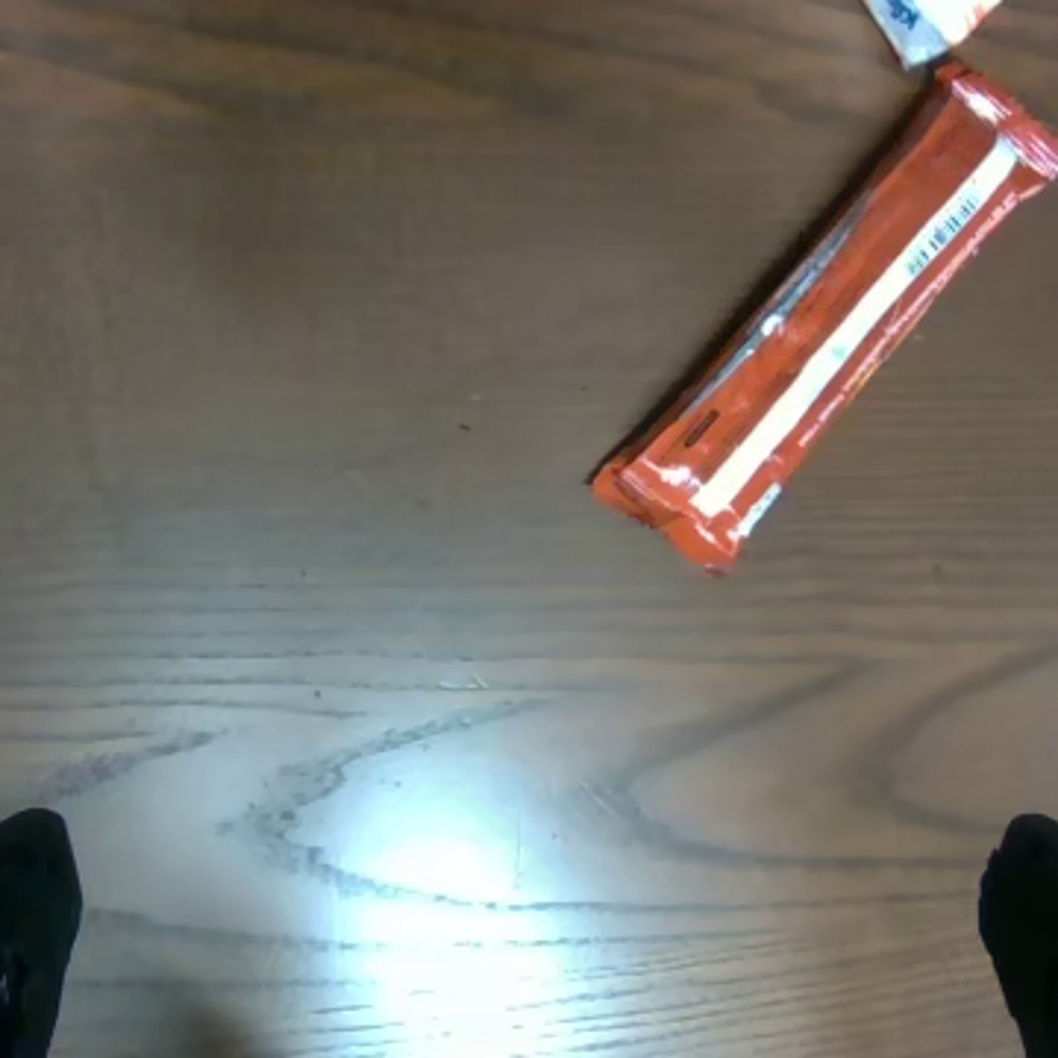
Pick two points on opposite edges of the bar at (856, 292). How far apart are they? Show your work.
True size ≈ 17.2 cm
Edge pixels: (656, 528), (1016, 105)
Size in pixels = √((1016 - 656)² + (528 - 105)²) = 555 px
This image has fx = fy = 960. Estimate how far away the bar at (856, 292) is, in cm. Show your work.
Depth = focal length × true size / size in pixels = 960 × 17.2 / 555 = 29.8 cm
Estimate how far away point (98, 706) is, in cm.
28.1
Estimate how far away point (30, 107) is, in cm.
25.9
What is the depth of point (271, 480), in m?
0.28
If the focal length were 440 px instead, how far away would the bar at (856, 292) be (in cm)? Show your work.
Depth = focal length × true size / size in pixels = 440 × 17.2 / 555 = 13.6 cm
